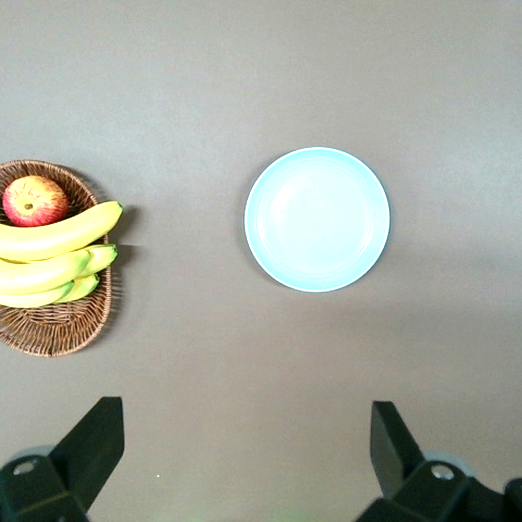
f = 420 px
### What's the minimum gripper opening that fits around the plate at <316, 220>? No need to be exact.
About 200 mm

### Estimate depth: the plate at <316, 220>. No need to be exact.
About 602 mm

